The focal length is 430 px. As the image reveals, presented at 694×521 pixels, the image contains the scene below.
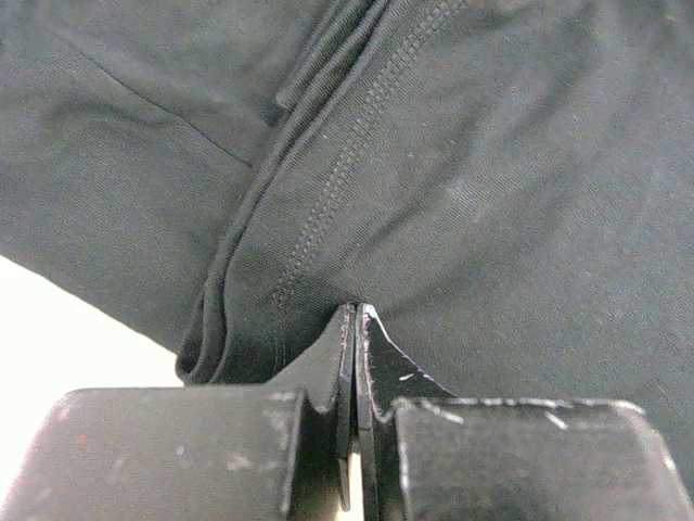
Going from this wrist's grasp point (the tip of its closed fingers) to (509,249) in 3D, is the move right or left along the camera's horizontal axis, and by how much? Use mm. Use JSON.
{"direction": "right", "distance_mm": 53}

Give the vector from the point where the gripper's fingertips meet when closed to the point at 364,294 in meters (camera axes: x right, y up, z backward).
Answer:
(0.003, 0.008, 0.007)

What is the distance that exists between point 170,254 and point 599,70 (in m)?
0.159

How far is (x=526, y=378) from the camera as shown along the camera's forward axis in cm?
14.8

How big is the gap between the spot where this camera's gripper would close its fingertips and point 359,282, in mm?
14

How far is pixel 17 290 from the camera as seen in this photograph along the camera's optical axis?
0.145 meters

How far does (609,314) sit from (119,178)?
0.173 metres

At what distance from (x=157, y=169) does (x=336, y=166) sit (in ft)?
0.193

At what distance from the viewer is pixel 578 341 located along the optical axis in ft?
0.487

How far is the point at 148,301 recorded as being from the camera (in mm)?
139

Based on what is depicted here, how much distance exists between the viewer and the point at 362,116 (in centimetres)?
13.7

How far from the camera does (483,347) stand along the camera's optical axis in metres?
0.146

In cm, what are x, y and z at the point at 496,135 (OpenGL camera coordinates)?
(4.9, 4.3, -14.3)

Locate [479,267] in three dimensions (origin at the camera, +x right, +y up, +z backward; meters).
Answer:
(0.043, -0.002, -0.145)

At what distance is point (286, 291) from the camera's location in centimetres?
13.9

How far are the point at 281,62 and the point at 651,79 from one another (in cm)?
12.9

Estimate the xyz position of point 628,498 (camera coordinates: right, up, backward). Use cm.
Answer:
(1.9, -1.6, -2.9)

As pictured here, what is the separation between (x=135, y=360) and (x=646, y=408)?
183 millimetres

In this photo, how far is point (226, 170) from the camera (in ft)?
0.460

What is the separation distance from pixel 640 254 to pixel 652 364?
39mm

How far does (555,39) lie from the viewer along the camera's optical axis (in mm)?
145

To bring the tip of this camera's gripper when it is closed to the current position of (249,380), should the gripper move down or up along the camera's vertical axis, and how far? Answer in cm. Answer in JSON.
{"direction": "down", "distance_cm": 2.1}
